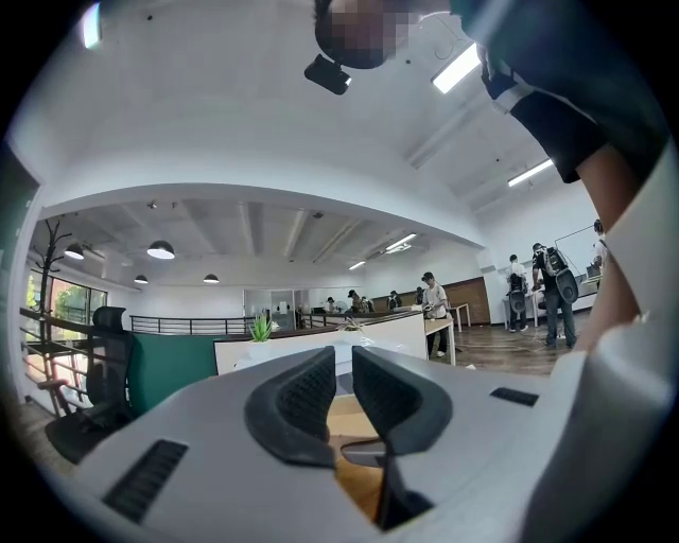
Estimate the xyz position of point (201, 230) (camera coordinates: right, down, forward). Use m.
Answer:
(-4.145, -1.194, 3.768)

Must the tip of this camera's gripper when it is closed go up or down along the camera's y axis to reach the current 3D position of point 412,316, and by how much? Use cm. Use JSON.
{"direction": "down", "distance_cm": 40.5}

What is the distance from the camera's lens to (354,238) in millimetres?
5349

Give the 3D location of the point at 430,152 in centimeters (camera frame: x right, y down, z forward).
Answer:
(152.7, -204.6, 216.6)

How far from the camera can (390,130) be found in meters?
2.018

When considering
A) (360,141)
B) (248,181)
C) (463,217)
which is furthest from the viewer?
(463,217)

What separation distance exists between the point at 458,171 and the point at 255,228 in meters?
5.441

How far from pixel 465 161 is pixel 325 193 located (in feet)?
10.657

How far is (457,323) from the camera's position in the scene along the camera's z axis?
4301 millimetres

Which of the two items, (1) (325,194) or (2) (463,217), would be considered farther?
(2) (463,217)

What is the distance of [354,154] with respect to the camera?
1.851 metres

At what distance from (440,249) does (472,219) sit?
167.4cm

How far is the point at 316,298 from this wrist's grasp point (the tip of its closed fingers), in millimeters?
6033

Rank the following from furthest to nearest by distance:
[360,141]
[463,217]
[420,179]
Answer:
1. [463,217]
2. [420,179]
3. [360,141]

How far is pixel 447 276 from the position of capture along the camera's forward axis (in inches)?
187.57

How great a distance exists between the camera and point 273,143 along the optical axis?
1.364 m

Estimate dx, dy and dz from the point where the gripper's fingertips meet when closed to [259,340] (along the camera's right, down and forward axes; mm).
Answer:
(-221, 129, 260)

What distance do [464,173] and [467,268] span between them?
288.0cm

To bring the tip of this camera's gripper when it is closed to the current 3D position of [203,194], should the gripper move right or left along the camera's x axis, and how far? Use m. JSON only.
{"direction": "left", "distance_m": 1.236}

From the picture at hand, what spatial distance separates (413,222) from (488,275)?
3543mm

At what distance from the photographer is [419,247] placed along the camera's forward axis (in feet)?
16.828

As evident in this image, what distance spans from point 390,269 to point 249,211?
5344 millimetres

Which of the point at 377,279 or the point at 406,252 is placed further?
the point at 377,279

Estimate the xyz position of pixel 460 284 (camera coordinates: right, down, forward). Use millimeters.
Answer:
(3858, 448, 4452)

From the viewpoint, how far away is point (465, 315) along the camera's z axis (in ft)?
14.104

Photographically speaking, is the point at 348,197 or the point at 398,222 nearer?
the point at 348,197

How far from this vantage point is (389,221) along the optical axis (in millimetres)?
1996
